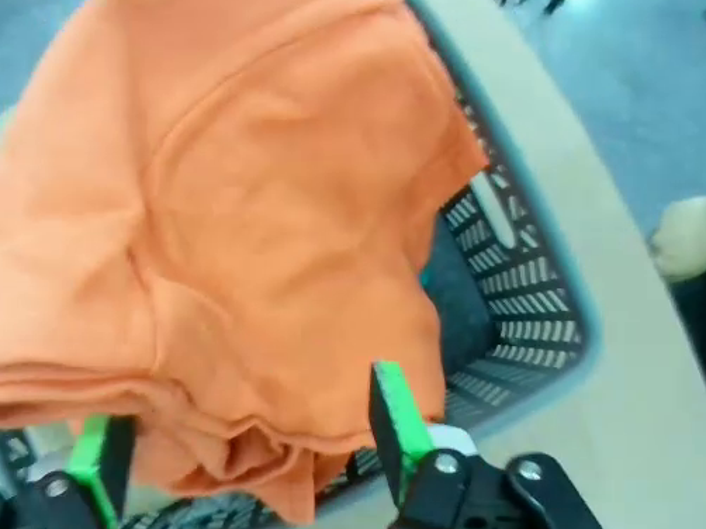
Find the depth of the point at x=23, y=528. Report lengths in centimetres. 7.0 cm
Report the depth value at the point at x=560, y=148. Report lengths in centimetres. 35.4 cm
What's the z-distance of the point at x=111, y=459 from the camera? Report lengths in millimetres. 99 mm
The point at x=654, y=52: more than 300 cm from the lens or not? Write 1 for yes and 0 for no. 0
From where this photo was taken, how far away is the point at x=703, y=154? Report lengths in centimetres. 106.9 cm
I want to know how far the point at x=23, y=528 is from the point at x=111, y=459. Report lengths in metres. 0.030 m
